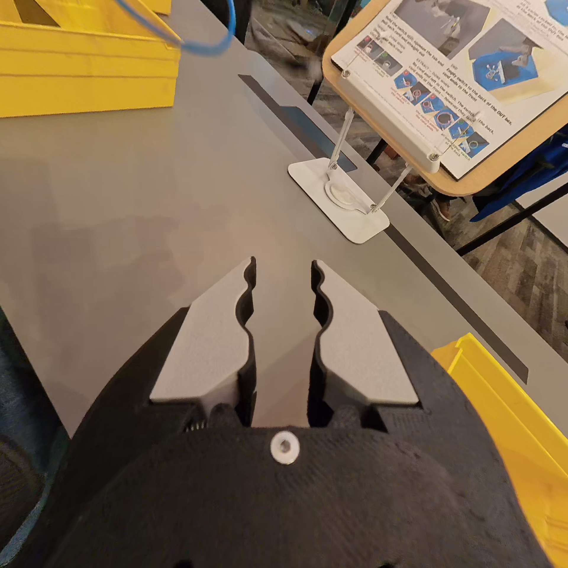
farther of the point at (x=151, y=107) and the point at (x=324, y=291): The point at (x=151, y=107)
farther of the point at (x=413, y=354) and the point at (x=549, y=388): The point at (x=549, y=388)
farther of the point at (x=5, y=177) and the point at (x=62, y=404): The point at (x=5, y=177)
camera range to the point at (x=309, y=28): 145.2 inches
